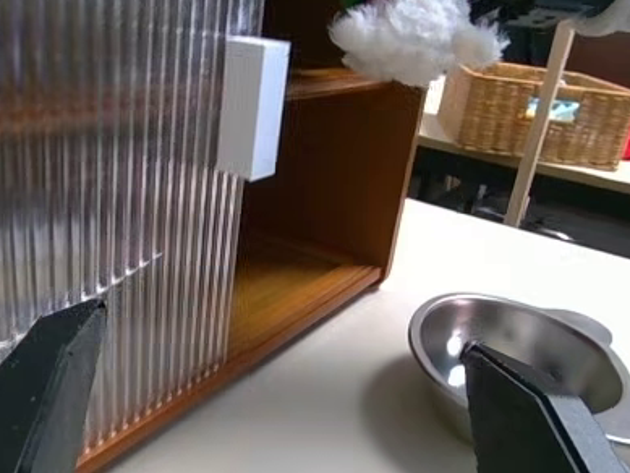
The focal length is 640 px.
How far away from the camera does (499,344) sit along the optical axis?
16.75 inches

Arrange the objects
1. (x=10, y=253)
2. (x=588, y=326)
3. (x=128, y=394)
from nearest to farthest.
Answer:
1. (x=10, y=253)
2. (x=128, y=394)
3. (x=588, y=326)

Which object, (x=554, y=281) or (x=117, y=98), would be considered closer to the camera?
(x=117, y=98)

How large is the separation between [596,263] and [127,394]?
566mm

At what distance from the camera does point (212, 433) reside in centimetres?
32.6

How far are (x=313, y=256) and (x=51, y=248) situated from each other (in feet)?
1.042

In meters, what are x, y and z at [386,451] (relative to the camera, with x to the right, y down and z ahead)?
(0.038, 0.115, 0.337)

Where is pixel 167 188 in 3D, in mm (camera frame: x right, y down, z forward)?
(-62, -20, 267)

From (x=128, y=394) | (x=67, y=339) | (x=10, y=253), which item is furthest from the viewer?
(x=128, y=394)

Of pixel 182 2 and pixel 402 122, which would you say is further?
pixel 402 122

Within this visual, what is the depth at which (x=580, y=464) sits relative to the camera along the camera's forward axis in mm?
79

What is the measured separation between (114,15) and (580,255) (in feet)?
2.029

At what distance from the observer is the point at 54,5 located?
0.198 m

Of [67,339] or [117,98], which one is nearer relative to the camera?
[67,339]

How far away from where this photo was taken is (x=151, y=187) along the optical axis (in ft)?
0.849

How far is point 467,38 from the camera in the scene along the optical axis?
0.332 meters

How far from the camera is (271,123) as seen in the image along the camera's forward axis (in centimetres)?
28.6

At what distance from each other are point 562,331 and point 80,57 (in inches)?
13.00

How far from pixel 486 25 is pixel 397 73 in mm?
49

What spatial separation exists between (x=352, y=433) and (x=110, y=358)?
146 millimetres

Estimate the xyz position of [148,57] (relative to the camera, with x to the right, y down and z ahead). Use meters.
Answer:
(-0.062, -0.066, 0.239)

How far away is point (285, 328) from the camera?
1.336 feet

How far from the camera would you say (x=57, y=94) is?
207mm
